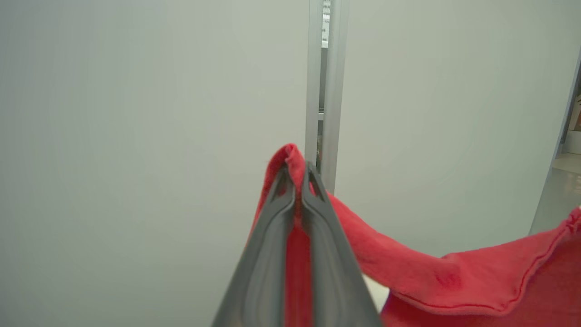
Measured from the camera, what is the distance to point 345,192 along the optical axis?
22.38 inches

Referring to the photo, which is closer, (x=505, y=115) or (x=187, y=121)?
(x=187, y=121)

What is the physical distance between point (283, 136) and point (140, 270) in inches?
16.93

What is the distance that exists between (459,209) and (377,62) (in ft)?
1.801

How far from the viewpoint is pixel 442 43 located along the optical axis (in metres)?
0.533

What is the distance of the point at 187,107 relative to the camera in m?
0.429

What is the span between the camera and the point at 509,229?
2.474ft

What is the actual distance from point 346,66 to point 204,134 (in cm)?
34.1

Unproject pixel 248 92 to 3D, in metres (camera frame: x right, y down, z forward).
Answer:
(-0.087, -0.132, 0.453)

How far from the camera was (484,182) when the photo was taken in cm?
69.3

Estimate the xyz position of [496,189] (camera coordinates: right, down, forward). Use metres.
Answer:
(0.675, 0.107, 0.701)

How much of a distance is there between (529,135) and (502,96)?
0.156 m

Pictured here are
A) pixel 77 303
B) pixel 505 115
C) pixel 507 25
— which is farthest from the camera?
pixel 505 115

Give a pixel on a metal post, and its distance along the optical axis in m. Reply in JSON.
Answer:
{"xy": [335, 91], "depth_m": 0.502}

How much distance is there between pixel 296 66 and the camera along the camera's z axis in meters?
0.467

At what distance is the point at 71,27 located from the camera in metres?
0.350

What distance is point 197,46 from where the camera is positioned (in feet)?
1.346

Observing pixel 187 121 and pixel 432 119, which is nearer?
pixel 187 121

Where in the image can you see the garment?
[454, 276]
